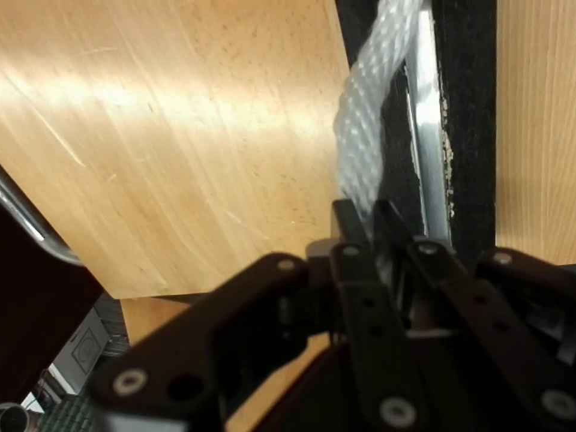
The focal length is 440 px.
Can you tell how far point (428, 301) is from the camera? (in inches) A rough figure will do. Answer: Around 4 inches.
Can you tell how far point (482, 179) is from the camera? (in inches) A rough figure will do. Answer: Around 9 inches.
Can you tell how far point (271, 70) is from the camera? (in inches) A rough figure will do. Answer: Around 11 inches.
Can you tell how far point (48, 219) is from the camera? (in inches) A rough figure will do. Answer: Around 16 inches.
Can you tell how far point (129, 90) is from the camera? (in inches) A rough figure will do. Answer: Around 12 inches.
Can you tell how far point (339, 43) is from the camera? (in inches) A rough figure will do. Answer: Around 10 inches.
